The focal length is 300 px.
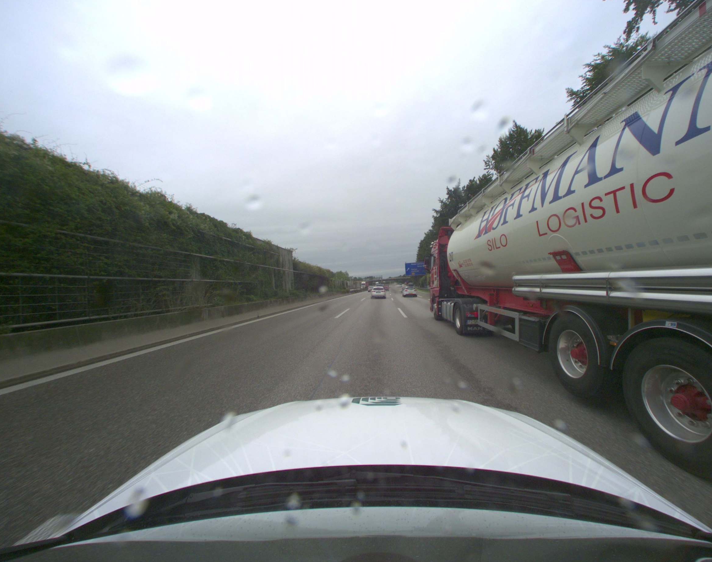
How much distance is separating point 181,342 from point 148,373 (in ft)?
10.1

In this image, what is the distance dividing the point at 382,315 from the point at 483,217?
8.97 m

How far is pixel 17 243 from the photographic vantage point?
617cm

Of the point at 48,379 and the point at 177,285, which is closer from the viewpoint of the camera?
the point at 48,379

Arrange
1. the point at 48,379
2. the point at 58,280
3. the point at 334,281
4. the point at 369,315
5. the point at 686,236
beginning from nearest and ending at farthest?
the point at 686,236 < the point at 48,379 < the point at 58,280 < the point at 369,315 < the point at 334,281

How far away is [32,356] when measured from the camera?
578cm

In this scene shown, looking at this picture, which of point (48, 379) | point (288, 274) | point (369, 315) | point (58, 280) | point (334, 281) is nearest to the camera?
point (48, 379)

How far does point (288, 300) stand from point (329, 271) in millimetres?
19815

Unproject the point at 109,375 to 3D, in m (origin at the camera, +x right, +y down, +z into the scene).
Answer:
(-4.37, 1.66, 5.53)

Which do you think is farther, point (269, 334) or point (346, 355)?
point (269, 334)

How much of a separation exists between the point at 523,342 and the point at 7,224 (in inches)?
385

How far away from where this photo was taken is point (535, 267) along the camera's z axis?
4810 mm

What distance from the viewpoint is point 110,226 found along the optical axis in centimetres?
817

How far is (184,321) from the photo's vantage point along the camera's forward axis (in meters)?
10.1

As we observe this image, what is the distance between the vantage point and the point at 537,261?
4632mm

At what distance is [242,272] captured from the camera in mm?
16071

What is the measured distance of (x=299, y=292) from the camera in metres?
26.1

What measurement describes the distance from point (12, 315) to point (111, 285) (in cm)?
219

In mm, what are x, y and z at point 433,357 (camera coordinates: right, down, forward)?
(1644, 1597, 6164)

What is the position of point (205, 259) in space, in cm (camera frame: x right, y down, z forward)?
(-615, -85, 1262)

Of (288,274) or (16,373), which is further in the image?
(288,274)

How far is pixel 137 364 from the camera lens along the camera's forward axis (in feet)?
20.5

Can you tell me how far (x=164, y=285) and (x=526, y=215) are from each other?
35.6 ft
